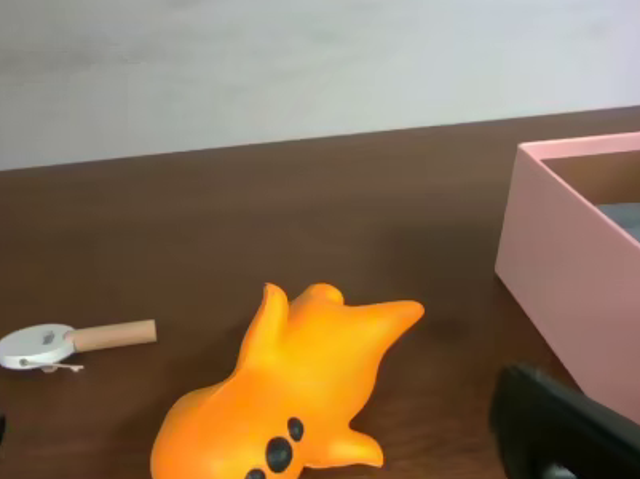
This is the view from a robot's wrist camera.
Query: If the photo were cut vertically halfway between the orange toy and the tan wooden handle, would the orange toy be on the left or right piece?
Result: right
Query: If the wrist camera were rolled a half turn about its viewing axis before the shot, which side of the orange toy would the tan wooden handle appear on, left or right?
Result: right
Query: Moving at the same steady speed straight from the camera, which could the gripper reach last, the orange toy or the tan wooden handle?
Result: the tan wooden handle
